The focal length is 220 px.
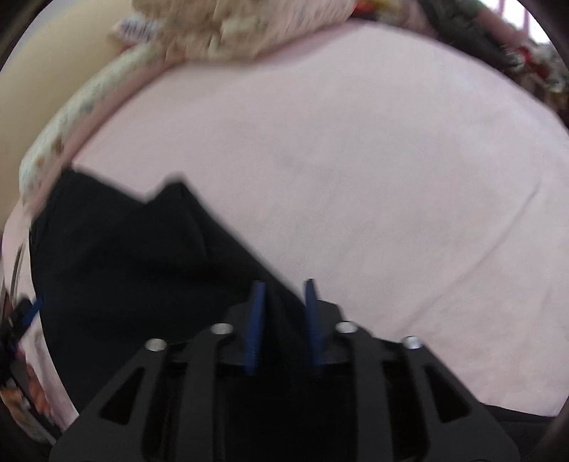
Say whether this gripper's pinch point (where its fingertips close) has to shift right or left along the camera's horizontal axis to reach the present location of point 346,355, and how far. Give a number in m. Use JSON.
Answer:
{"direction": "right", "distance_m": 0.019}

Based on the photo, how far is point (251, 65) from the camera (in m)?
0.350

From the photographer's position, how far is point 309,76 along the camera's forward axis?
11.86 inches

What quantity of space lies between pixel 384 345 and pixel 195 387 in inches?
2.48

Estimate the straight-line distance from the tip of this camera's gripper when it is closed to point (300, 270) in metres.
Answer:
0.035

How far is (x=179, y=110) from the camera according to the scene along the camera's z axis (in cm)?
30.3

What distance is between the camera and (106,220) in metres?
0.170

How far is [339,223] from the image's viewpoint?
0.584 feet

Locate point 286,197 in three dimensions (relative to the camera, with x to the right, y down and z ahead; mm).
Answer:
(1, -30, 196)

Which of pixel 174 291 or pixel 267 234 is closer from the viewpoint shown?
pixel 174 291

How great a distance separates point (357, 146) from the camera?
215 millimetres

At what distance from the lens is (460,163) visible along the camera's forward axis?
19.0cm

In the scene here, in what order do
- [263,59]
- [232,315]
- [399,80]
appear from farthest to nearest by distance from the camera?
[263,59]
[399,80]
[232,315]

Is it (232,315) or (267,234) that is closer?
(232,315)

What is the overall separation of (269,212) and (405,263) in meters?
0.122

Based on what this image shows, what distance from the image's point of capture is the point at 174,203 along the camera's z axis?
16.9 centimetres

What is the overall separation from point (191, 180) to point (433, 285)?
252mm

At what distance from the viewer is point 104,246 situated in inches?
6.12

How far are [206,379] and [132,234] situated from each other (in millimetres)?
162

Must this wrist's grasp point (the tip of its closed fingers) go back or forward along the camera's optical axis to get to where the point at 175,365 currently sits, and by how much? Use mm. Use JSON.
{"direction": "back", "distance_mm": 72}

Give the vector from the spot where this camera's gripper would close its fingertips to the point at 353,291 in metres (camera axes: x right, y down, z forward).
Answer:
(0.049, 0.008, 0.021)

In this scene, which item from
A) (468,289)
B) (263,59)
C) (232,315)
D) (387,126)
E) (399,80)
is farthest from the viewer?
(263,59)

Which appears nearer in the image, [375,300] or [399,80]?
[375,300]

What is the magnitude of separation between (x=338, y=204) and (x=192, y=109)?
28.3cm

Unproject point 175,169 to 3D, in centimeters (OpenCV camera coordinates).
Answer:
(-12.9, -7.2, 23.0)

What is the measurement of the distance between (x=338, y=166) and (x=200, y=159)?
0.510ft

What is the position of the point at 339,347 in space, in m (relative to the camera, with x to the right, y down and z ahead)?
(0.019, 0.040, 0.066)
